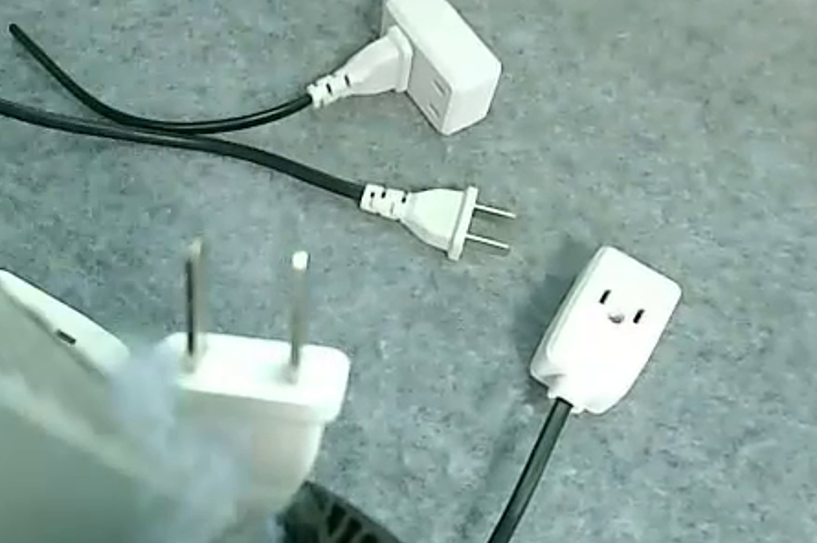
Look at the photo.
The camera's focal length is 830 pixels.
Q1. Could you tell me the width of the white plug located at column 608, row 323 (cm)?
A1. 2.9 cm

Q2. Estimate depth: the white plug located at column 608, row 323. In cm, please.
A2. 25.7 cm

